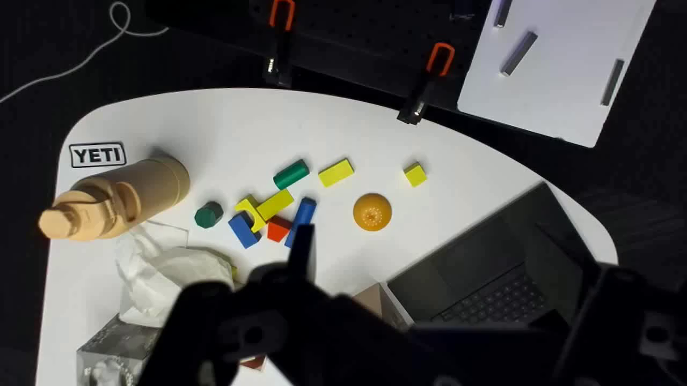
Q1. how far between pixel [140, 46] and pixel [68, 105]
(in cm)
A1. ~38.4 cm

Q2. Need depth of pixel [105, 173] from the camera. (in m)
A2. ~0.563 m

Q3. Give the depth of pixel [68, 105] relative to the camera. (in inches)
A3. ~59.4 in

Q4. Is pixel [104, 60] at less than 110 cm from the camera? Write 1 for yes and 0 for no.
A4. 0

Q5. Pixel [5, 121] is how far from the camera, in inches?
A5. ~60.6 in

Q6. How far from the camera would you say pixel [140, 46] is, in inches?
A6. ~56.3 in

